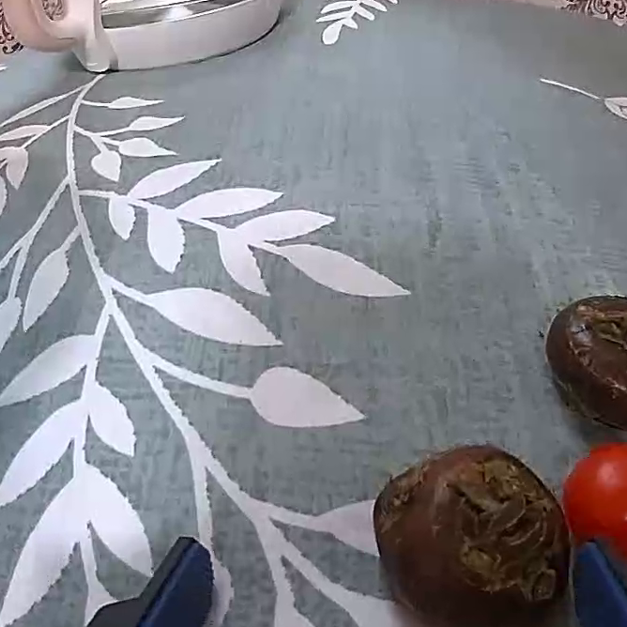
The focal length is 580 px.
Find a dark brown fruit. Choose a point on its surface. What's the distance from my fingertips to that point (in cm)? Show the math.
Where the fingertips would meet: at (387, 547), depth ~ 13.1 cm
Dark brown fruit: at (475, 545), depth ~ 10.8 cm
Forward = object depth - fingertip depth = 10.8 - 13.1 = -2.3 cm
Right of the fingertips ~ 1.7 cm
Down from the fingertips ~ -0.6 cm
Straight-line distance = sqrt(forward**2 + right**2 + down**2) = sqrt((-2.3)**2 + 1.7**2 + (-0.6)**2) = 2.9 cm
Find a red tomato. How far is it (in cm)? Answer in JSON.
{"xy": [620, 491], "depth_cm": 11.8}
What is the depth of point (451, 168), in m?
0.22
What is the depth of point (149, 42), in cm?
27.7
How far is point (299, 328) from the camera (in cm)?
16.4
